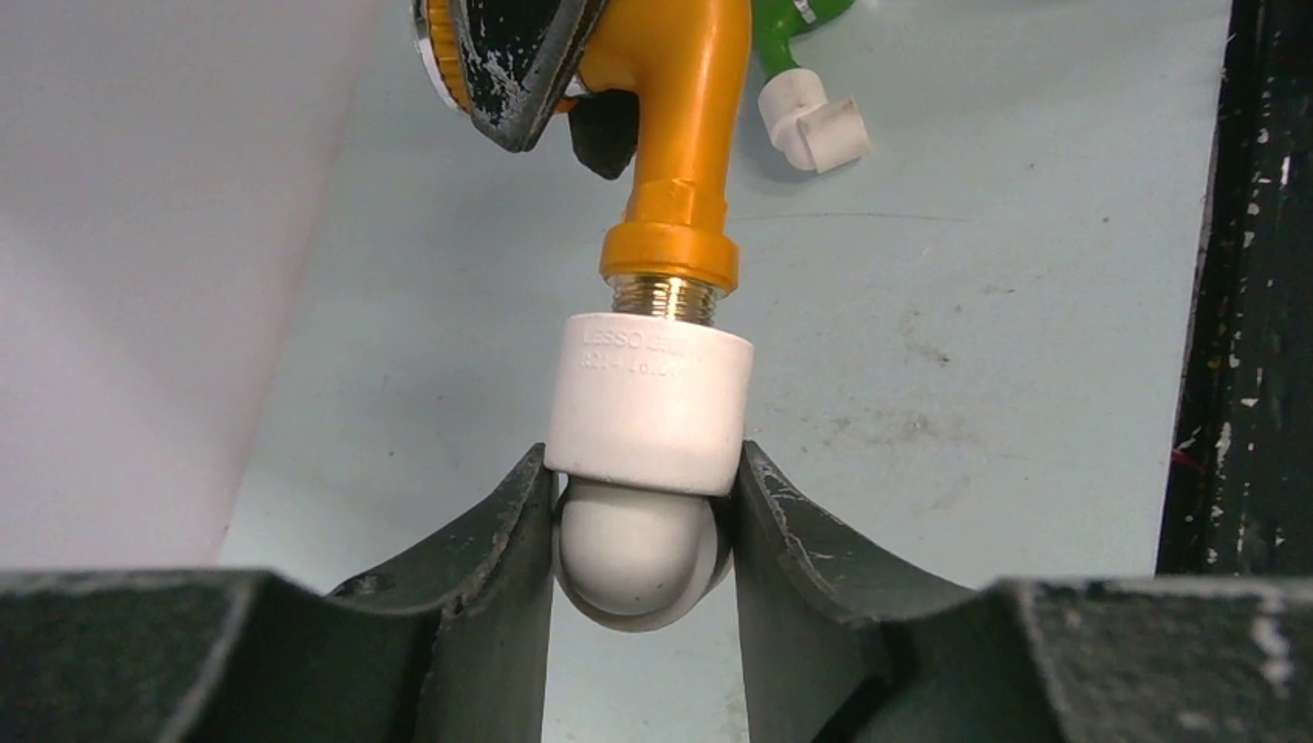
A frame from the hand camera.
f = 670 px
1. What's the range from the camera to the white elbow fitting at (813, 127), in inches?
About 14.1 in from the camera.
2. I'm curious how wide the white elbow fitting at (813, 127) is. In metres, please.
It's about 0.048 m across.
